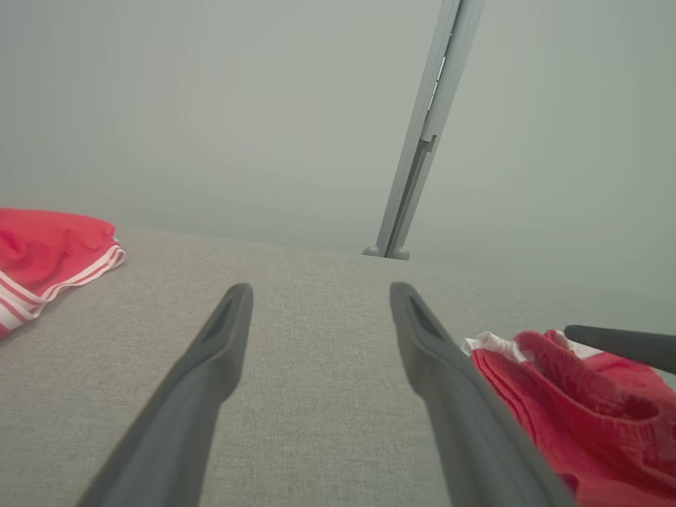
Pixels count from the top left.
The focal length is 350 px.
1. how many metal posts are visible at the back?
one
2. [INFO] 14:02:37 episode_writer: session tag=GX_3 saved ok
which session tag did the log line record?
GX_3
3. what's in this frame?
A wrist-camera view of a grey surface with red and white cloth items at the left and right, gripper fingers in front, and a metal post against a pale backdrop.
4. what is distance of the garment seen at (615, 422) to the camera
Close to 8.9 in.
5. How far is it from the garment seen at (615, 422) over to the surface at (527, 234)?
Roughly 27.9 in.
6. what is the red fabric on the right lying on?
the grey tabletop
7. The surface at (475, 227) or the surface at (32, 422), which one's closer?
The surface at (32, 422), it seems.
